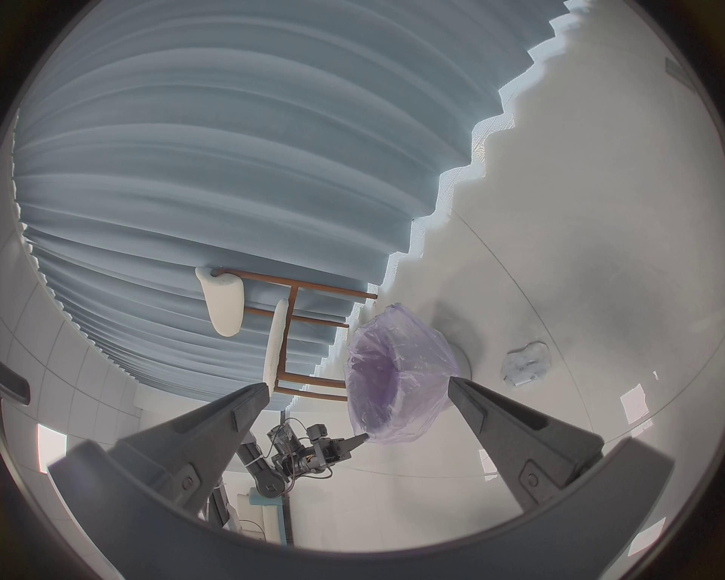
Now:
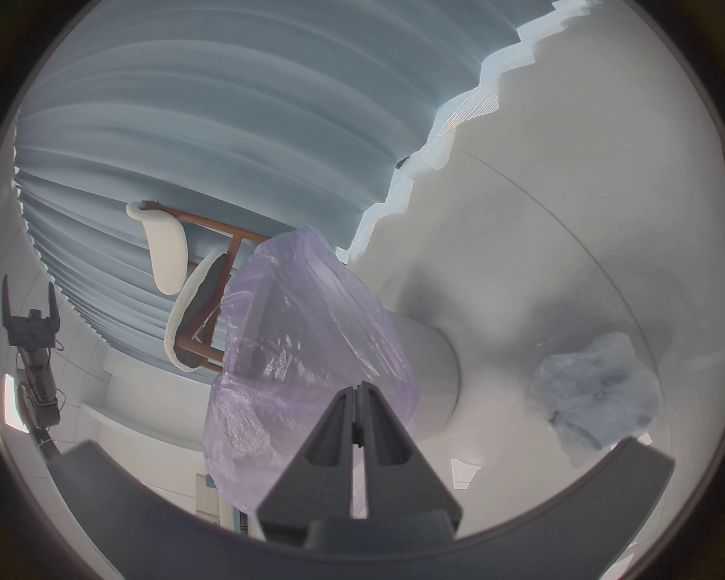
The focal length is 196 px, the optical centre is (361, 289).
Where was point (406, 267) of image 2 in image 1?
[430, 304]
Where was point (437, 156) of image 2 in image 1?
[443, 221]
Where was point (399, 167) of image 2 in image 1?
[413, 221]
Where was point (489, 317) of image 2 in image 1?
[481, 336]
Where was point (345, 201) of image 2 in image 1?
[374, 249]
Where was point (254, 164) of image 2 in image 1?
[302, 229]
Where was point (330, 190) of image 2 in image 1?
[363, 243]
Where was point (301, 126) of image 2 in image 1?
[343, 204]
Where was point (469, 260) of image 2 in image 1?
[469, 304]
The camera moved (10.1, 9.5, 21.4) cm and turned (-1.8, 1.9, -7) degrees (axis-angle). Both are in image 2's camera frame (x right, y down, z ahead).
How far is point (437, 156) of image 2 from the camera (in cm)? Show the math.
Match in image 1: (443, 221)
Lens distortion: too large to triangulate
Depth by eye ≈ 37.3 cm
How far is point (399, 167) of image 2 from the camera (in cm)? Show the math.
Match in image 1: (413, 221)
Lens distortion: too large to triangulate
Depth by eye ≈ 50.4 cm
